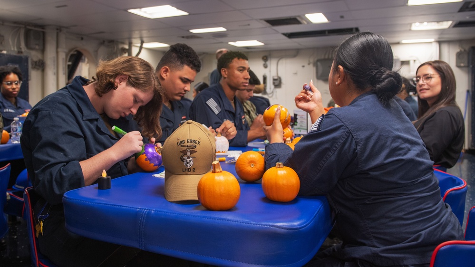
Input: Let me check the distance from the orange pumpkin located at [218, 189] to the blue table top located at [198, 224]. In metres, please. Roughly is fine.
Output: It comes to 0.1 m.
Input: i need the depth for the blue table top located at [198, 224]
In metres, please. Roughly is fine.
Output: Roughly 1.5 m from the viewpoint.
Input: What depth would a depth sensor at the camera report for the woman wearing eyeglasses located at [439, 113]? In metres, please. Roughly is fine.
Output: Roughly 2.9 m.
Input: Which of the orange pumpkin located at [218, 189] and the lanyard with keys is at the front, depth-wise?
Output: The closer one is the orange pumpkin.
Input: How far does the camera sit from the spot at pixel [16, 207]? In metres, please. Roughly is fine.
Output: Roughly 2.8 m.
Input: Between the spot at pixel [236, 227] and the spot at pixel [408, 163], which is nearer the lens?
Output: Closer: the spot at pixel [236, 227]
